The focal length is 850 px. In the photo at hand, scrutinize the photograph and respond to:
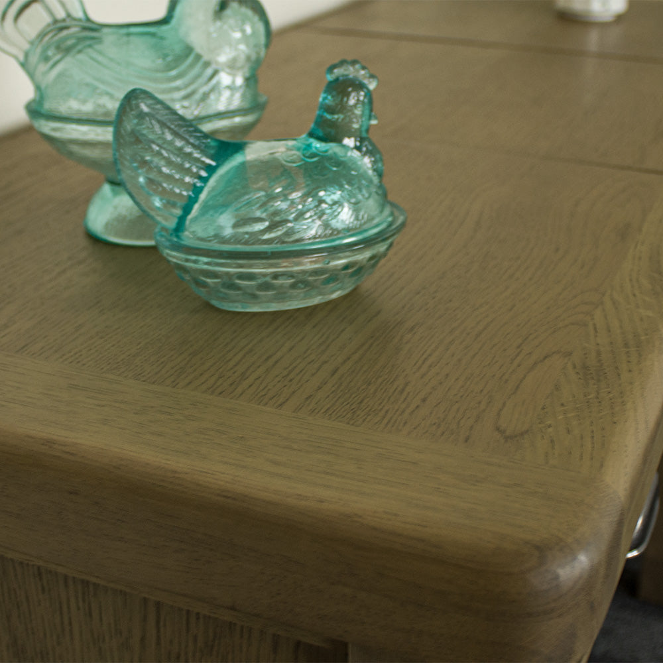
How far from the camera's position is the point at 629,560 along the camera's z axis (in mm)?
1217

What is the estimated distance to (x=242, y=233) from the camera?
42 centimetres

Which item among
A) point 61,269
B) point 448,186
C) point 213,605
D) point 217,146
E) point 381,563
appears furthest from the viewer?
point 448,186

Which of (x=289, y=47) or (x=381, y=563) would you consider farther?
(x=289, y=47)

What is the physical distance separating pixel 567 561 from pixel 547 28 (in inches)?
46.0

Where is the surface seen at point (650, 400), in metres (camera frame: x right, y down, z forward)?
(0.14, 0.03, 0.39)

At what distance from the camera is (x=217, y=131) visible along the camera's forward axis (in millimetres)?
560

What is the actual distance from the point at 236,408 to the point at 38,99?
0.28 meters

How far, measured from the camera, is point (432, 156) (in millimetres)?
725

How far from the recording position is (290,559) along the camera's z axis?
330mm

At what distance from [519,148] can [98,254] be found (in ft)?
1.26

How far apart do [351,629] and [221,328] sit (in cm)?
17

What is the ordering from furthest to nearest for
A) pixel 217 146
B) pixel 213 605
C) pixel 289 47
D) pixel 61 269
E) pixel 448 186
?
pixel 289 47 → pixel 448 186 → pixel 61 269 → pixel 217 146 → pixel 213 605

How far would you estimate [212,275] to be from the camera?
0.43m

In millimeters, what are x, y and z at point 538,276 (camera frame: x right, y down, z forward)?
(122, -32, 503)

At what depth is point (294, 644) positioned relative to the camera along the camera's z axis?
1.32 ft

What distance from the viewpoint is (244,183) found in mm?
422

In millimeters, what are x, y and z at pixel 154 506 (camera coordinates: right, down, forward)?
(-72, 71, 346)

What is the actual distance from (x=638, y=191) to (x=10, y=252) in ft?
1.47

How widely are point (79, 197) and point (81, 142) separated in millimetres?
128

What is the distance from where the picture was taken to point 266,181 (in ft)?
1.38

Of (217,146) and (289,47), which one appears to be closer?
(217,146)

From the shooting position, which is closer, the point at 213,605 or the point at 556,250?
the point at 213,605
